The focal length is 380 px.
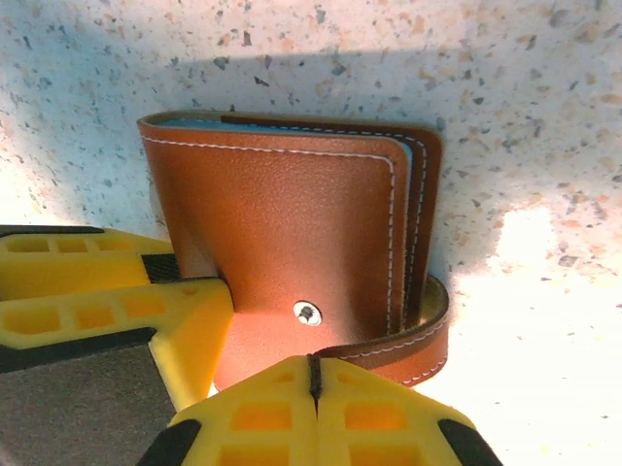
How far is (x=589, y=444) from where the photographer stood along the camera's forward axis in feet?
0.378

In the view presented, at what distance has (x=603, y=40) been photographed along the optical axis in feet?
0.221

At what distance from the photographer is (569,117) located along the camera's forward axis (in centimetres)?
7.5

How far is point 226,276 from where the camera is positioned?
0.114m

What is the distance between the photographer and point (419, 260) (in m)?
0.095

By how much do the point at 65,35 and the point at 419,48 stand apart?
0.103 metres

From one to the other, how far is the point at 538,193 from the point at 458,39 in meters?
0.038

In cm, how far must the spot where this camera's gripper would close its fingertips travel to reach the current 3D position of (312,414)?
2.9

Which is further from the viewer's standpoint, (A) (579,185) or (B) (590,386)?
(B) (590,386)

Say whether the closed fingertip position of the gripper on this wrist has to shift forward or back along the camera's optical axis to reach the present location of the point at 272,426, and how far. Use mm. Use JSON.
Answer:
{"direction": "back", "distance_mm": 21}

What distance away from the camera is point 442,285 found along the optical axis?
0.342ft

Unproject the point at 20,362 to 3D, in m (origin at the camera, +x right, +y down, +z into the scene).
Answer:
(-0.055, 0.024, 0.071)

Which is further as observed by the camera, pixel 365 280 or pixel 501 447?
pixel 501 447

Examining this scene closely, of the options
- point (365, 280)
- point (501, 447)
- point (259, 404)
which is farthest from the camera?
point (501, 447)

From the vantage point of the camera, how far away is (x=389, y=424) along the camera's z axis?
0.234 ft

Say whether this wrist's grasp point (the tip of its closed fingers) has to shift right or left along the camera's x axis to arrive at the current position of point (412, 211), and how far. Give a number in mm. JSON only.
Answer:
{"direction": "right", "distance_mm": 21}

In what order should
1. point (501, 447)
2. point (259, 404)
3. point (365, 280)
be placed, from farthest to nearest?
point (501, 447), point (365, 280), point (259, 404)

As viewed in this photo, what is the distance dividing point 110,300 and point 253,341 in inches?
1.87

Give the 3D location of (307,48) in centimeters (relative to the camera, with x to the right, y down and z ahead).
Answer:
(-0.1, -4.4, 8.8)

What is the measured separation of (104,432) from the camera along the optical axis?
3.31 inches

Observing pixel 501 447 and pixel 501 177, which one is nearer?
pixel 501 177

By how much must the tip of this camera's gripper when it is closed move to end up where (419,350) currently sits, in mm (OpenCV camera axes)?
(25, -6, 2)

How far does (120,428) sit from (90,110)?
98mm

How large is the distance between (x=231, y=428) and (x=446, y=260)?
68 millimetres

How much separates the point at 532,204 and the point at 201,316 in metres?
0.087

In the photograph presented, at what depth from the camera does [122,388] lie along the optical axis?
0.274ft

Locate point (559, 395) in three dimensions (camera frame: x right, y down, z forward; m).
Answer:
(0.072, 0.047, 0.110)
